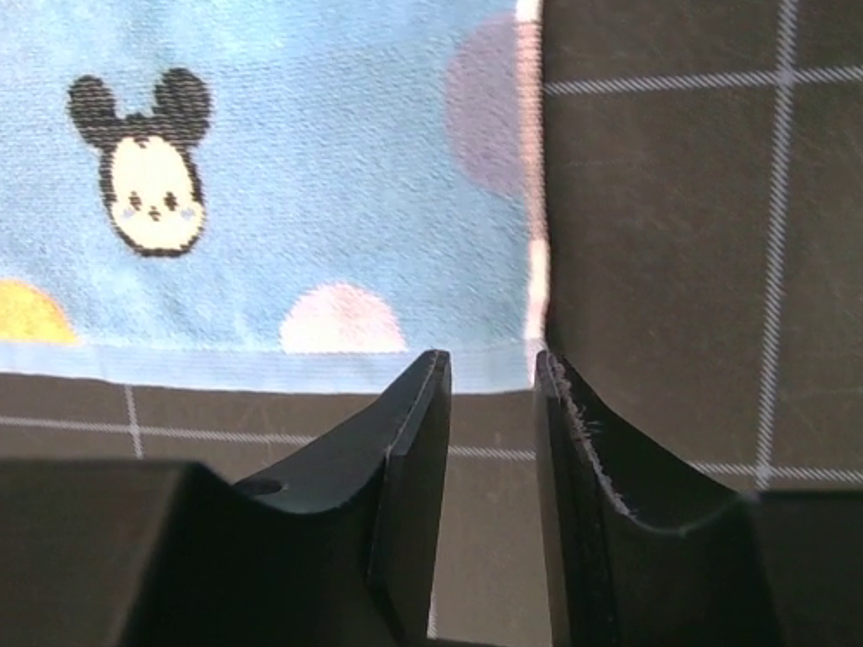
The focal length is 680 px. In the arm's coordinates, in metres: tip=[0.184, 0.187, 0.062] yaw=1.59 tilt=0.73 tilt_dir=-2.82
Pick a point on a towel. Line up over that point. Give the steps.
Towel: at (244, 163)
Where the gripper would land: (538, 322)
Error right in the picture ~ -0.092 m
Error up in the picture ~ 0.046 m
Picture right, in the arm's axes = (cos(yaw), sin(yaw)) = (cos(1.59), sin(1.59)) = (-0.019, 1.000)
Picture up, in the arm's axes = (-sin(yaw), cos(yaw)) = (-1.000, -0.019)
Move = error right * picture right + error up * picture up = -0.092 * (-0.019, 1.000) + 0.046 * (-1.000, -0.019) = (-0.044, -0.093) m
New position = tip + move = (0.184, 0.187) + (-0.044, -0.093) = (0.140, 0.094) m
Distance to move = sqrt((-0.044)**2 + (-0.093)**2) = 0.103 m
Lined up to begin with (within 0.02 m)? 0.103 >= 0.02, so no
